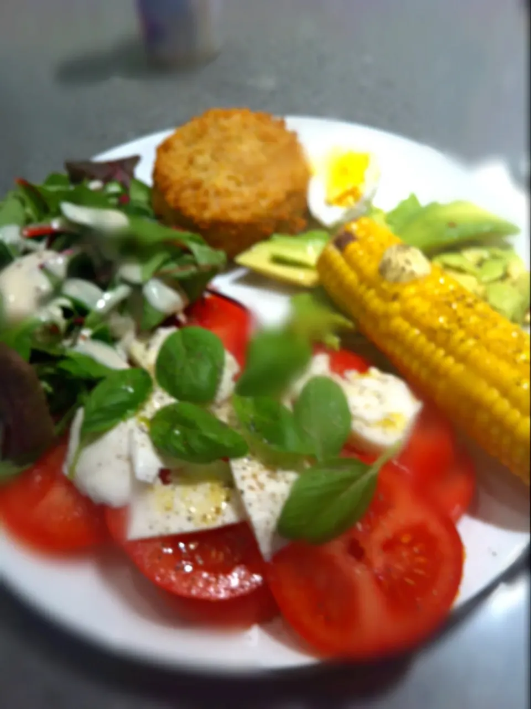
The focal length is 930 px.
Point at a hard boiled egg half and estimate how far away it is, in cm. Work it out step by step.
Location: (342, 185)
Endpoints: (317, 220), (365, 152)
Size in pixels = sqrt((365 - 317)^2 + (220 - 152)^2) = 83 px
Real size ≈ 4.2 cm
Distance = focal length * real size / size in pixels = 930 * 4.2 / 83 = 47.1 cm
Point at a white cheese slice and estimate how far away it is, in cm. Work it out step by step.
Location: (185, 502)
Endpoints: (130, 516), (235, 490)
Size in pixels = sqrt((235 - 130)^2 + (516 - 490)^2) = 108 px
Real size ≈ 4.2 cm
Distance = focal length * real size / size in pixels = 930 * 4.2 / 108 = 36.2 cm
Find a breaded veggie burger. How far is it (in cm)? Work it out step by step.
Location: (232, 178)
Endpoints: (154, 172), (307, 183)
Size in pixels = sqrt((307 - 154)^2 + (183 - 172)^2) = 153 px
Real size ≈ 7.7 cm
Distance = focal length * real size / size in pixels = 930 * 7.7 / 153 = 46.8 cm
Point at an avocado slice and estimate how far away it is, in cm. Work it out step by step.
Location: (453, 225)
Endpoints: (396, 230), (514, 224)
Size in pixels = sqrt((514 - 396)^2 + (230 - 224)^2) = 118 px
Real size ≈ 5.6 cm
Distance = focal length * real size / size in pixels = 930 * 5.6 / 118 = 44.1 cm
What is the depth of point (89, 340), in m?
0.419
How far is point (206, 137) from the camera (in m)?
0.478
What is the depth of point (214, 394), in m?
0.385
